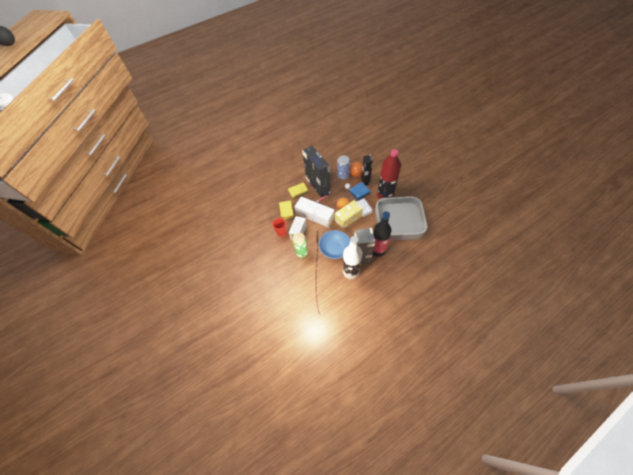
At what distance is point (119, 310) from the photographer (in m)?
1.418

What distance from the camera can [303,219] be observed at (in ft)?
5.020

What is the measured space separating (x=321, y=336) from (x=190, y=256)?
761 mm

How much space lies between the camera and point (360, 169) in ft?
5.514

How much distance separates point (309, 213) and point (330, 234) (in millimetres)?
151

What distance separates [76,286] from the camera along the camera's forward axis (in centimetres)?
149.4

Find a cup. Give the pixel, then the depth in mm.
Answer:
(278,225), 1557 mm

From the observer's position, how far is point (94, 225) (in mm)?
1616

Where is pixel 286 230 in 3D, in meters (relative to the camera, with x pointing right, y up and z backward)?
(-0.152, 0.034, -1.553)

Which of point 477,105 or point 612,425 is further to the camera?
point 477,105

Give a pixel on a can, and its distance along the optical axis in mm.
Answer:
(343,167), 1649 mm

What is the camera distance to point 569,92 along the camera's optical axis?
1993mm

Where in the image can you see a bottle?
[352, 259]

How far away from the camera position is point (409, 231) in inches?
60.55

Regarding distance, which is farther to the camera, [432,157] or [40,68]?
[432,157]

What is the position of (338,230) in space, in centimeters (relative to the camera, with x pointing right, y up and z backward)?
(10.7, 3.3, -152.0)

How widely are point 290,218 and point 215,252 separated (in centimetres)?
41.3

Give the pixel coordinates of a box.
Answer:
(316,171)

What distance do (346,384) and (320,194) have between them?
930 millimetres

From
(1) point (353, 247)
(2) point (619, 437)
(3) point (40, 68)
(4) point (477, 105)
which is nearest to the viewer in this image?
(2) point (619, 437)

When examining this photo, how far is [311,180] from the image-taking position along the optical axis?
1.679m
